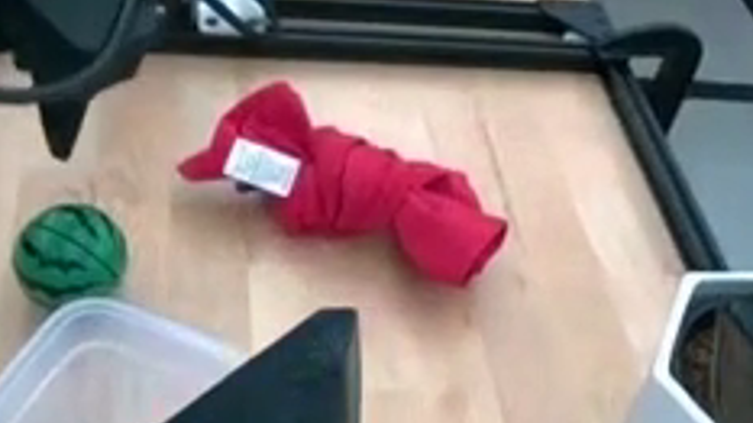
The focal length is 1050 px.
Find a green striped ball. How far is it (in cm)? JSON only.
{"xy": [66, 250], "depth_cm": 57.7}
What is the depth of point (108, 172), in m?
0.688
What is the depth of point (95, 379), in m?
0.523
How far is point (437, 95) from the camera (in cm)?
81.8
